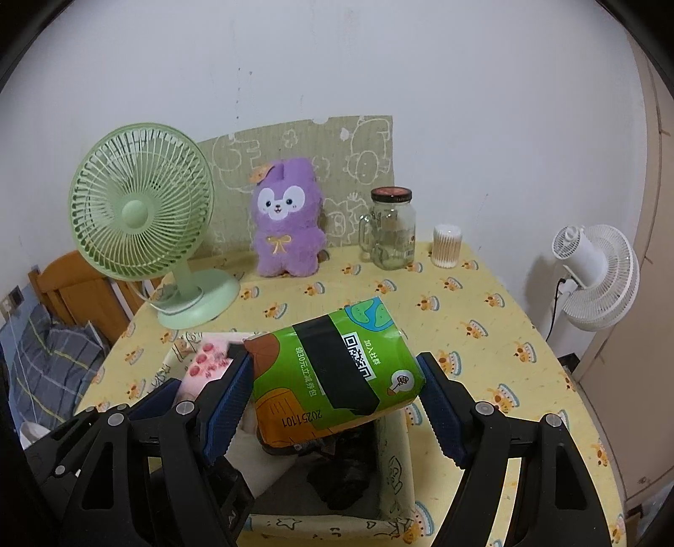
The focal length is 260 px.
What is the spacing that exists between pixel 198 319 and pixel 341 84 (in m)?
0.500

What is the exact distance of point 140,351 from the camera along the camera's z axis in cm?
33.2

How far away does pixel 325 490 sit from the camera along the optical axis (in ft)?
0.477

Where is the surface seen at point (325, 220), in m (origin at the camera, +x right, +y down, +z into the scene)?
(-0.021, -0.145, 0.541)

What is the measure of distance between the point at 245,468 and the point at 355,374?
0.387 feet

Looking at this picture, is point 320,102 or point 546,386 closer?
point 546,386

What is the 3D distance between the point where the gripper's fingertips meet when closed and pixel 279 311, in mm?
282

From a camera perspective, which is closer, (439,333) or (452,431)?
(452,431)

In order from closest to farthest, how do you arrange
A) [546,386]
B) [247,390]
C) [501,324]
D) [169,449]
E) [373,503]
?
[169,449] < [247,390] < [373,503] < [546,386] < [501,324]

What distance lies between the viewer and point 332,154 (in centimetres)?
46.3

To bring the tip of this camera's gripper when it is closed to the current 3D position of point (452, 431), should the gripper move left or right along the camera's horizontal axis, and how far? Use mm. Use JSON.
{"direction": "right", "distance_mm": 37}

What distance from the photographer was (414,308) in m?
0.374

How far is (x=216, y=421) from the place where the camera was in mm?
70

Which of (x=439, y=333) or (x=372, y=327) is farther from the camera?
(x=439, y=333)

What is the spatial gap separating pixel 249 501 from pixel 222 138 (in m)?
0.566

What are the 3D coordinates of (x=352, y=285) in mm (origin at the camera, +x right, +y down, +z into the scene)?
(30, -5, 440)

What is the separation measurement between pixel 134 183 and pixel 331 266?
37.2cm

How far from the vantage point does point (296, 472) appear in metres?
0.182

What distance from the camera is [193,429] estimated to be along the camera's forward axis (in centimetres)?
6.5

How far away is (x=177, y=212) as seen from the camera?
276 mm

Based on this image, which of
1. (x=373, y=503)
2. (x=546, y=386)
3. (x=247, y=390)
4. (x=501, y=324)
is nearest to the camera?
(x=247, y=390)

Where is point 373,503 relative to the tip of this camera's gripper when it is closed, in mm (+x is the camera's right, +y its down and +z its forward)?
(27, 120, 9)

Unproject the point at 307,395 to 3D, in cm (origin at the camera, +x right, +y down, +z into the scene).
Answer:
(-1.1, 4.2, 9.6)

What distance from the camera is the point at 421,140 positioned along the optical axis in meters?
0.442

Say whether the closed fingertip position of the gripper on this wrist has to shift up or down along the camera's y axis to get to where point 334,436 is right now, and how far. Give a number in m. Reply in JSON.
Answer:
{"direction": "down", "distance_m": 0.083}

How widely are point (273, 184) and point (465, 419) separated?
467mm

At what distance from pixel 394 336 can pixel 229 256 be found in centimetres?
54.1
